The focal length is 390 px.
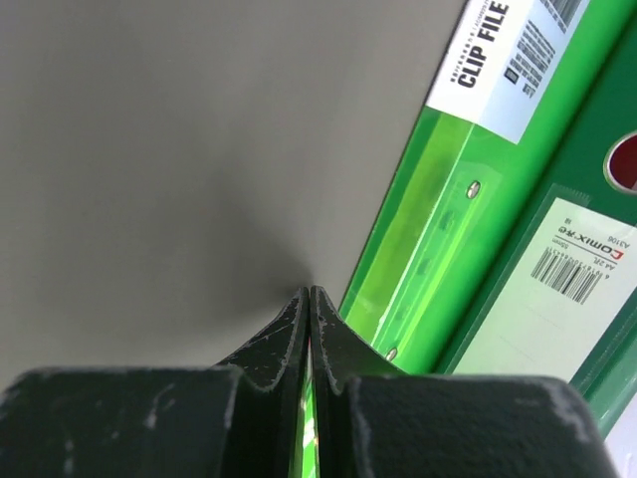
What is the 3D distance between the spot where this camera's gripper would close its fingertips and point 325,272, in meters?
0.011

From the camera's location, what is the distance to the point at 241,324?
140mm

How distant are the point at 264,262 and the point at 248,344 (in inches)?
1.81

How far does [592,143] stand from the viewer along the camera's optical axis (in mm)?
181

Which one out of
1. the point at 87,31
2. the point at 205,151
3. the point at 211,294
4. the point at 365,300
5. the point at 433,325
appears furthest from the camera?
the point at 433,325

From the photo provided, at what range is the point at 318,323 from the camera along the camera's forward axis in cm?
10.2

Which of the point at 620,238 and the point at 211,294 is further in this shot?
the point at 620,238

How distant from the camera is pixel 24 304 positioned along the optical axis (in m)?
0.096

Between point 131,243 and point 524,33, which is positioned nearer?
point 131,243

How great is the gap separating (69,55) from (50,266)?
0.163ft

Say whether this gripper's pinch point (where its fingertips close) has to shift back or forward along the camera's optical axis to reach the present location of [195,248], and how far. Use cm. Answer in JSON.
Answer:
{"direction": "back", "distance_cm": 3.4}

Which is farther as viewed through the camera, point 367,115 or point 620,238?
point 620,238

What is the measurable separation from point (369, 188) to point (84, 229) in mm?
93

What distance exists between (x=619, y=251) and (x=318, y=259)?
0.441 ft

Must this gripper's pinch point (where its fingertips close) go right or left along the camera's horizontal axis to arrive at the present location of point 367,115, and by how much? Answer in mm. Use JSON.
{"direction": "right", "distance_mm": 20}

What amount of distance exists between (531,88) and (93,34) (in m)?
0.153

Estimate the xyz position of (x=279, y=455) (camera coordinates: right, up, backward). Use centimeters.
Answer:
(-0.6, -3.3, -6.1)

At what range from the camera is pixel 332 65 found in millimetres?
113

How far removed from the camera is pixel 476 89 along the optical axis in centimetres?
13.7

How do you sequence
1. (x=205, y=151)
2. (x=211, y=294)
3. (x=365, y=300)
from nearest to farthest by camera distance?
(x=205, y=151), (x=211, y=294), (x=365, y=300)

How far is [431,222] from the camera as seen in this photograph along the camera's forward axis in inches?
6.14

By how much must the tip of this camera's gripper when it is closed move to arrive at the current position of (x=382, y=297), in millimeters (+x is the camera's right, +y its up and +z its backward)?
(31, -3, -17)

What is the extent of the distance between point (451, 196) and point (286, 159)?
2.90 inches

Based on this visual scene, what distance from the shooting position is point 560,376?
183mm

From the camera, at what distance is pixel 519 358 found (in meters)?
0.196

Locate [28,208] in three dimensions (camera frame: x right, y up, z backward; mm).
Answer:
(-65, 8, -86)

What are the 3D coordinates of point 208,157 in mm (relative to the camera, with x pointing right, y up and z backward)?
(-30, 23, -105)
